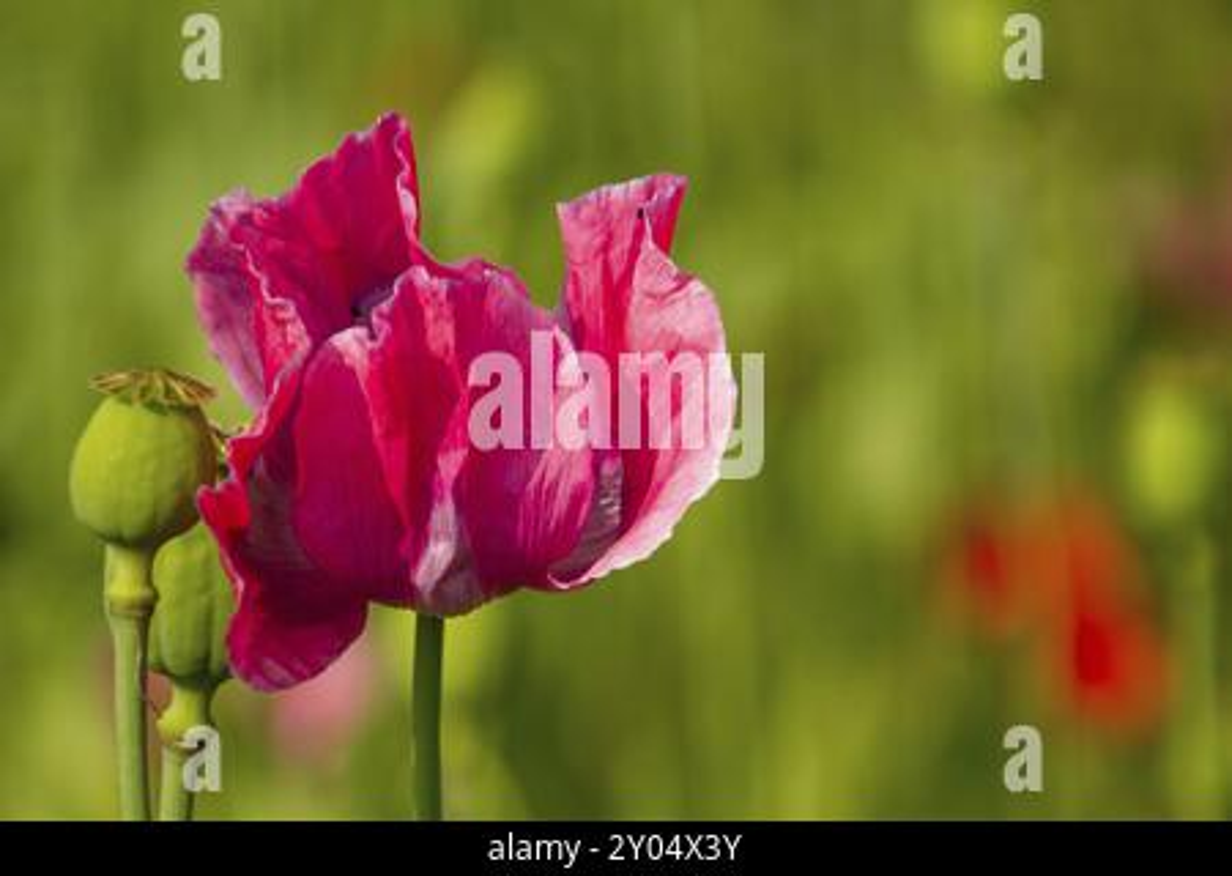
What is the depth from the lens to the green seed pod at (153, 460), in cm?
102.9
